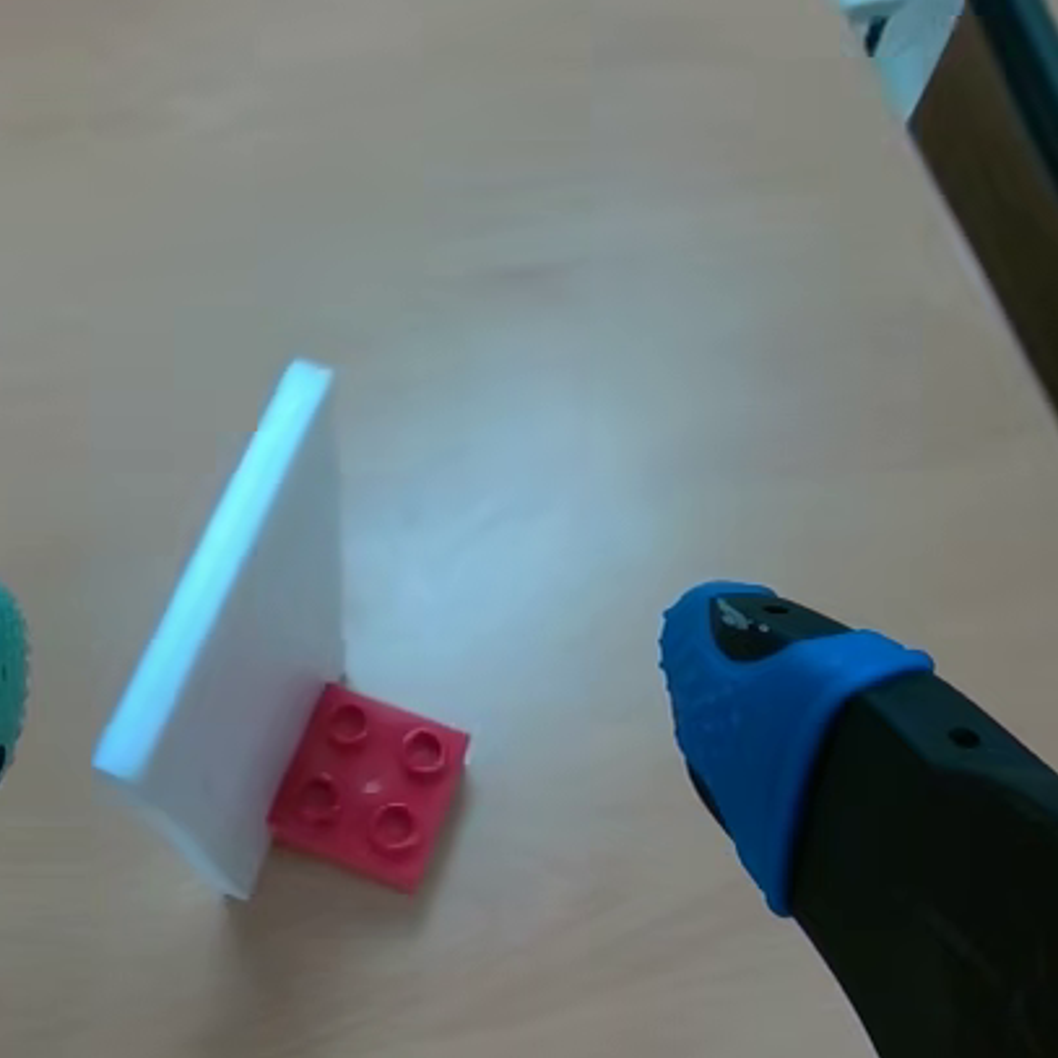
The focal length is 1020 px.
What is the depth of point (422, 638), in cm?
23.5
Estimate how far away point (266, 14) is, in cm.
32.2
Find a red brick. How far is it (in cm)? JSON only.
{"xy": [375, 788], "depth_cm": 20.7}
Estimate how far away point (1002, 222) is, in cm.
34.4
